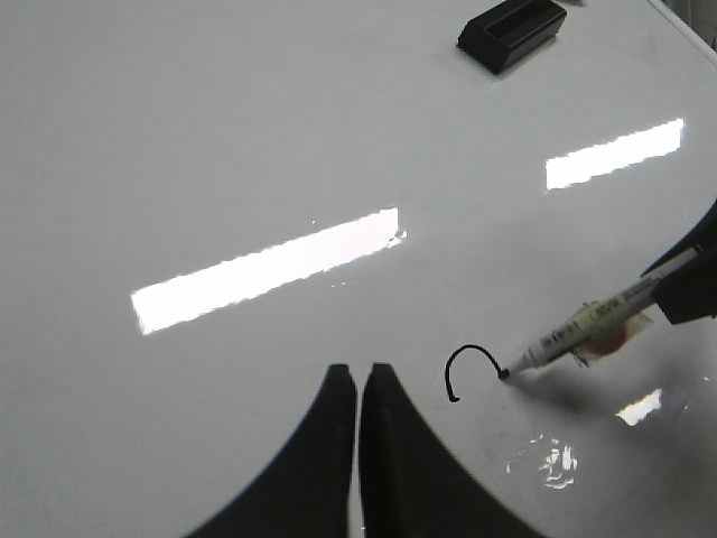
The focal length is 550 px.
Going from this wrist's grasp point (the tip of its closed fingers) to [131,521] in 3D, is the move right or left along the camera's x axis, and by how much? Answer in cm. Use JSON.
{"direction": "left", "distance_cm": 10.2}

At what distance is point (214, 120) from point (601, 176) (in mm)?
309

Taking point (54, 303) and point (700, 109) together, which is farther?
point (700, 109)

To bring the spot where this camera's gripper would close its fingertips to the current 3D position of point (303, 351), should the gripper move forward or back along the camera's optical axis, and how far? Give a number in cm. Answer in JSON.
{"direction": "forward", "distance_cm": 19.6}

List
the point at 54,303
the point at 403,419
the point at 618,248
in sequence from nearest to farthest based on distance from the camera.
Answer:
the point at 403,419
the point at 54,303
the point at 618,248

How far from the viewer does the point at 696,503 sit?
323mm

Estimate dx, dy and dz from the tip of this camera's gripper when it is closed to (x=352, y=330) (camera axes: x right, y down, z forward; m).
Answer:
(-0.004, 0.016, 0.211)

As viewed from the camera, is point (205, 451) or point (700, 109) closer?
point (205, 451)

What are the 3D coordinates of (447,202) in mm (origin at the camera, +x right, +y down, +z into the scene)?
(64, -32, 400)

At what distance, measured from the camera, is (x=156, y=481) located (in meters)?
0.262

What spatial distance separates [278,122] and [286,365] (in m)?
0.184

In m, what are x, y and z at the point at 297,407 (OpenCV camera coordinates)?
(-0.033, 0.086, 0.296)

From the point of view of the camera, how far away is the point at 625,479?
321 mm

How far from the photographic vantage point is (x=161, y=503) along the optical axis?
258mm

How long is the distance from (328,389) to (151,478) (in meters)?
0.205

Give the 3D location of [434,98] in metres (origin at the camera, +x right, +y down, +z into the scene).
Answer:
(0.062, -0.123, 0.458)

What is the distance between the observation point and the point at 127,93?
381 mm

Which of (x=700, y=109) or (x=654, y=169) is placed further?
(x=700, y=109)

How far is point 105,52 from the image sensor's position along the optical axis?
0.397 metres

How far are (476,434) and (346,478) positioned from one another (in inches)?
10.25

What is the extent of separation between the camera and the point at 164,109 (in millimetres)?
382

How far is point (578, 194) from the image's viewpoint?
43.8cm

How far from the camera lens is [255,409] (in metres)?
0.290

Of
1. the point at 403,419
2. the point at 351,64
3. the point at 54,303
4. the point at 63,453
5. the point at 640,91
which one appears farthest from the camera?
the point at 640,91

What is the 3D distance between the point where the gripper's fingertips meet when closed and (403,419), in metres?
0.028

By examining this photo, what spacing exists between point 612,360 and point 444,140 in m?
0.199

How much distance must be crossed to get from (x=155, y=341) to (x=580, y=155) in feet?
1.187
